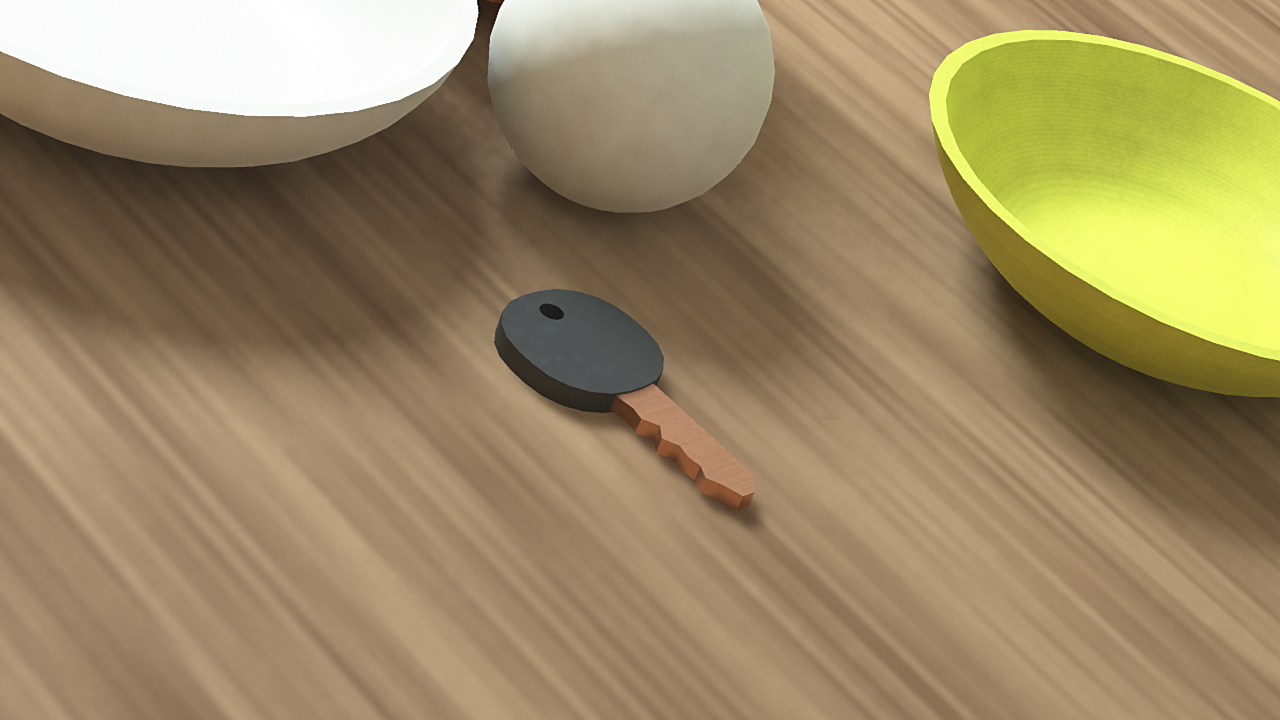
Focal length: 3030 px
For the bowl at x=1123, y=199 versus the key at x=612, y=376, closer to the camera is the key.
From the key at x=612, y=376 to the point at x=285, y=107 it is 2.5 inches.
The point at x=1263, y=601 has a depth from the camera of 18.3 inches.
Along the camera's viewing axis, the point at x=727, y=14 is 18.5 inches out.
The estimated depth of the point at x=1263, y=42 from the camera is 25.0 inches.
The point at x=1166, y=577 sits 18.2 inches from the camera.
